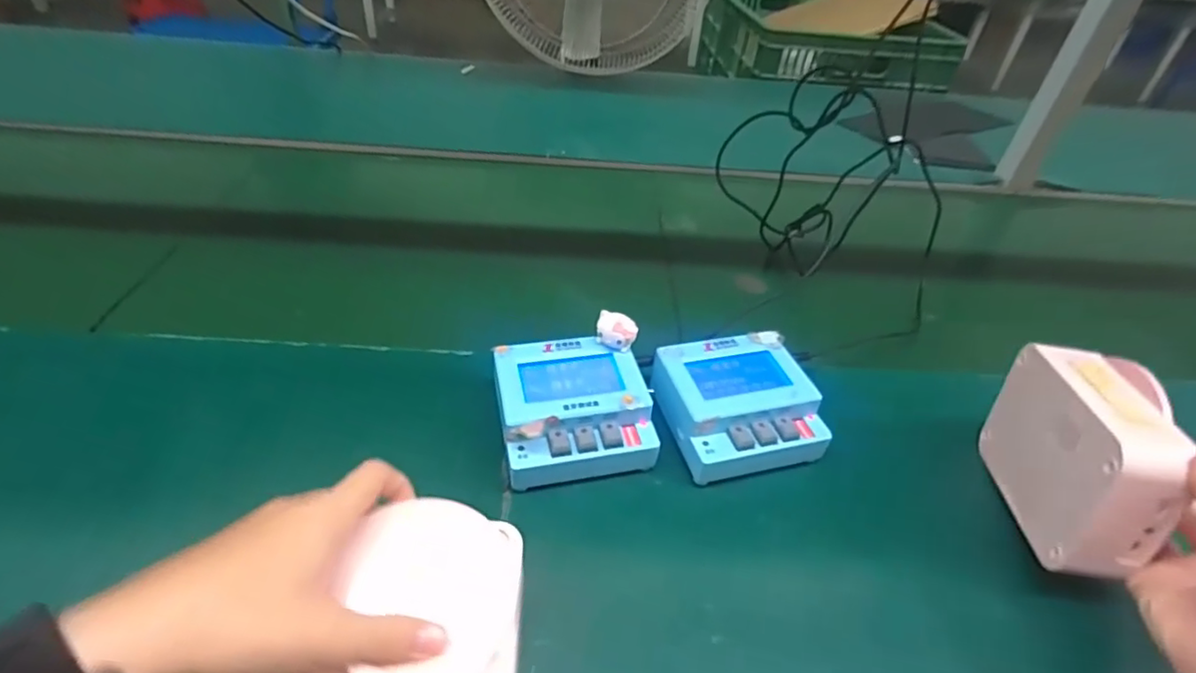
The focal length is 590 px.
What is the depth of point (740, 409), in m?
0.409
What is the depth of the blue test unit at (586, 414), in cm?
42.1
